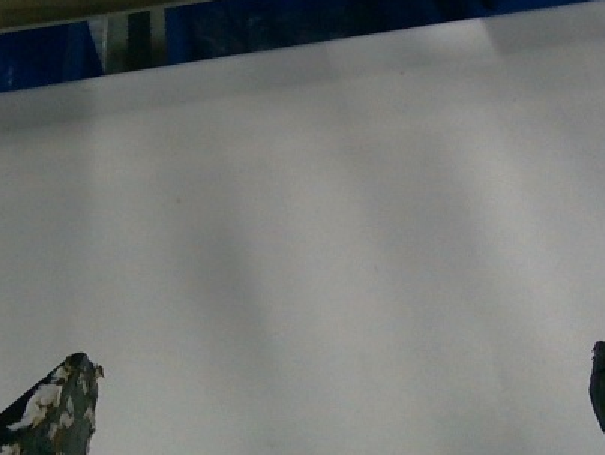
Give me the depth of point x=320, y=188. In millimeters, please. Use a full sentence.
Seen from the camera, point x=320, y=188 lies at a depth of 341 millimeters.
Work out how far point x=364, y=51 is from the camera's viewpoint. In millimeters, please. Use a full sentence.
From the lens, point x=364, y=51 is about 388 millimeters away.
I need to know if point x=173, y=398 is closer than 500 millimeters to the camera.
yes
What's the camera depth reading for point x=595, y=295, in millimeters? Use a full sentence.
The estimated depth of point x=595, y=295 from the camera is 310 millimeters.
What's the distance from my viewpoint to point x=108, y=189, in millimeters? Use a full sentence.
The depth of point x=108, y=189 is 343 millimeters.
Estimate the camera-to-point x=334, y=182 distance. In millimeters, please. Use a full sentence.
Point x=334, y=182 lies at roughly 343 millimeters from the camera.
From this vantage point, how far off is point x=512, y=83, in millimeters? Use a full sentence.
The z-distance from the camera to point x=512, y=83 is 376 millimeters.
